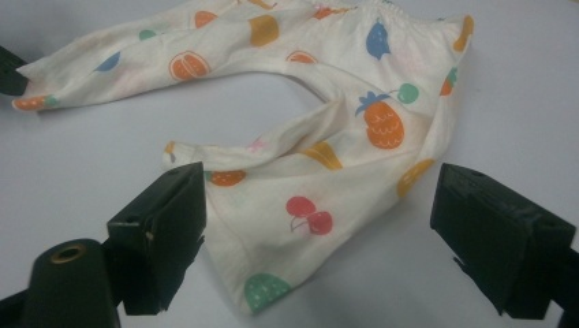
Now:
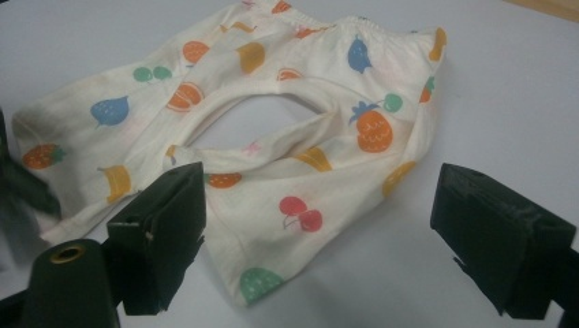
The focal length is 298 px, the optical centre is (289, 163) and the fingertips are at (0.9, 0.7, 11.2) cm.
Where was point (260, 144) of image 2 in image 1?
[264, 139]
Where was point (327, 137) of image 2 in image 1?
[334, 130]
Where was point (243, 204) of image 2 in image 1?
[247, 204]
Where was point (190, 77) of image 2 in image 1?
[196, 46]
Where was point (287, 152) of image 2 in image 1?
[293, 147]
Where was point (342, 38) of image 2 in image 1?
[362, 22]
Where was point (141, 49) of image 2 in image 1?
[150, 8]
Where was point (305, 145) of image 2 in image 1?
[311, 139]
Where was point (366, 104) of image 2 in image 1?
[375, 94]
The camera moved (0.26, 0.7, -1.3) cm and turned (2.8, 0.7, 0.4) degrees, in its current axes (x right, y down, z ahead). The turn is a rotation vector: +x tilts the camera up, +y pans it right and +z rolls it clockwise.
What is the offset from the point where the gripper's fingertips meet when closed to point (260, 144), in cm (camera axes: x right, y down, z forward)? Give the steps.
Same point in image 1: (264, 139)
Lens distortion: small
Corrected for the turn = (264, 139) rotated by (-2.8, -0.7, -0.4) degrees = (260, 154)
Parallax in y = 154 − 144 = 10 px
Pixels from centre = 154 − 163 = -9 px
Depth = (focal length × move down − pixels from centre × move ahead) / parallax = (298 × 0.7 − (-9) × (-1.3)) / 10 = (208.6 − 11.7) / 10 = 196.9 / 10 = 19.7 cm
Right of the camera = (x − centre x) × depth / focal length = (260 − 289) × 19.7 / 298 = -1.9 cm
Down from the camera = (y − centre y) × depth / focal length = (144 − 163) × 19.7 / 298 = -1.3 cm
From the fingertips = (right, down, depth) − fingertips = (-1.9, -1.3, 19.7) − (0.9, 0.7, 11.2) = (-2.8, -2.0, 8.5) cm
Would closing now pinch that exact spot? no
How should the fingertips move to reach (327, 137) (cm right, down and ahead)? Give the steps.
Same point in image 1: (334, 130)
Lens distortion: small
Corrected for the turn = (334, 130) rotated by (-2.8, -0.7, -0.4) degrees = (330, 144)
Parallax in y = 144 − 137 = 7 px, too small to triangulate
Estimated depth ≈ 19.4 cm
Right of the camera = (x − centre x) × depth / focal length = (327 − 289) × 19.4 / 298 = 2.5 cm
Down from the camera = (y − centre y) × depth / focal length = (137 − 163) × 19.4 / 298 = -1.7 cm
From the fingertips = (right, down, depth) − fingertips = (2.5, -1.7, 19.4) − (0.9, 0.7, 11.2) = (1.6, -2.4, 8.2) cm
Would closing now pinch that exact spot? no
